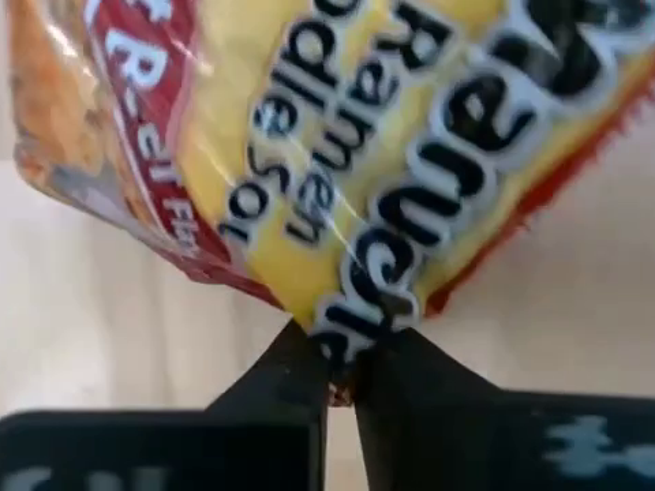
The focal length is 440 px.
> depth from camera for the spot at column 568, row 263
Report lengths in cm. Roughly is fine.
~10 cm
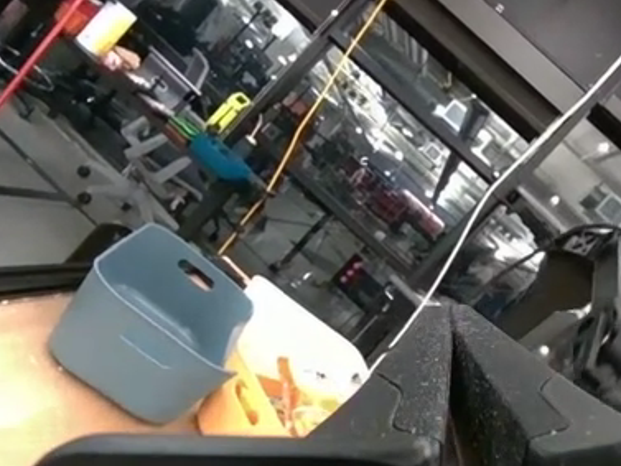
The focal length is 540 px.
> depth from camera for the spot at column 107, row 66
Report lengths in cm. Roughly is fine.
~220 cm
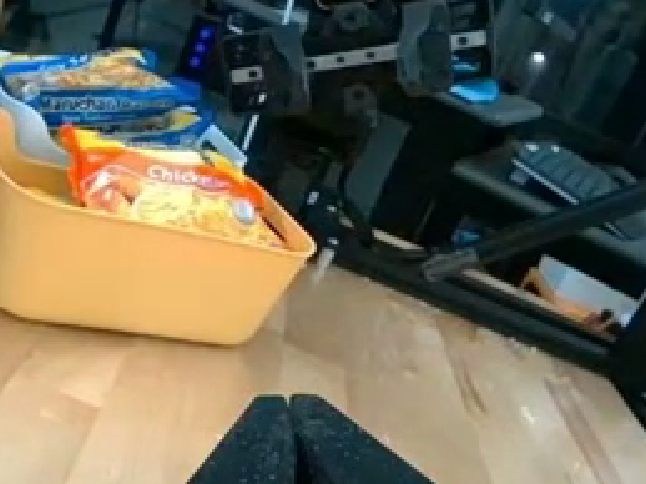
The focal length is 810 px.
> depth from camera for the spot at column 527, row 340
Report lengths in cm. Roughly is fine.
~80 cm
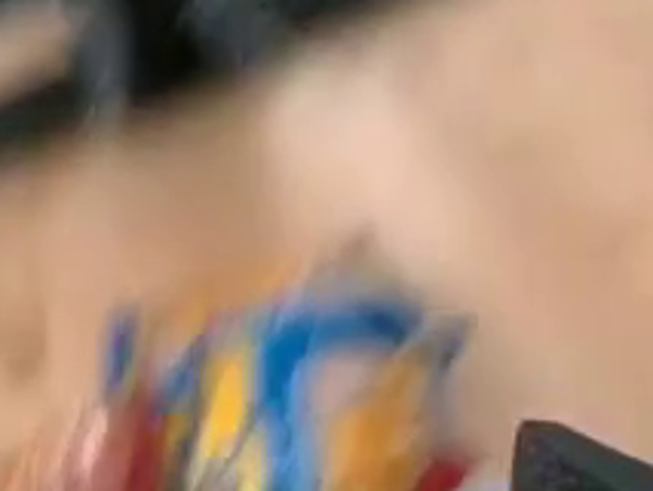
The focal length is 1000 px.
> depth from camera for the spot at column 81, row 197
Report lengths in cm. Roughly is fine.
~60 cm
